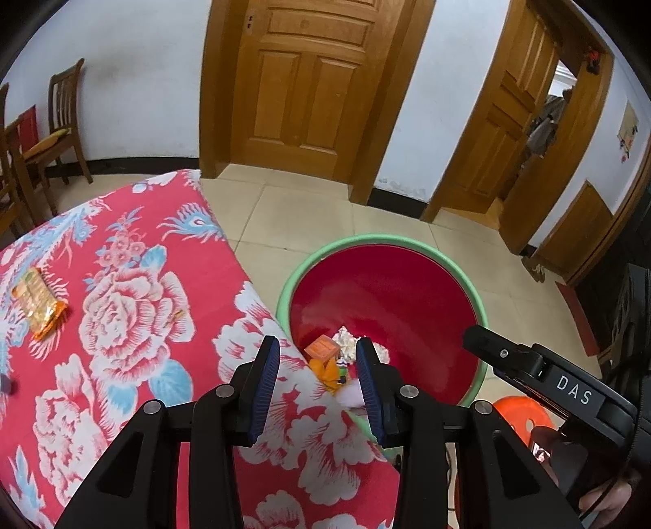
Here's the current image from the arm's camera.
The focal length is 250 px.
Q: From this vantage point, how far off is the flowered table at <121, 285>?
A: 17.7 centimeters
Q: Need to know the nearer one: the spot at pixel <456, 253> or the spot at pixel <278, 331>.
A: The spot at pixel <278, 331>
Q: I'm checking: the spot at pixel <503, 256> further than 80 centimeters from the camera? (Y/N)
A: Y
